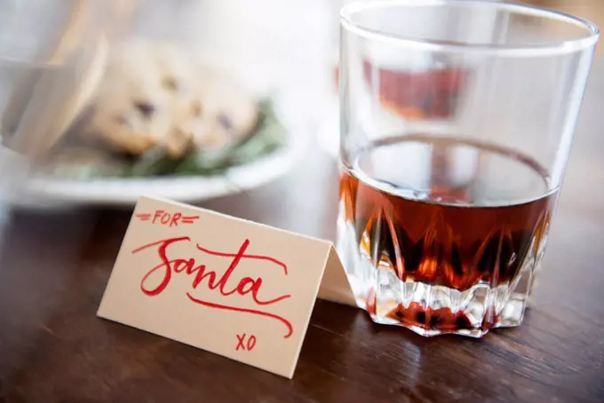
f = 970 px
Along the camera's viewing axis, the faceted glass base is 37.0 cm out.
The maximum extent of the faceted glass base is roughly 6.9 cm.
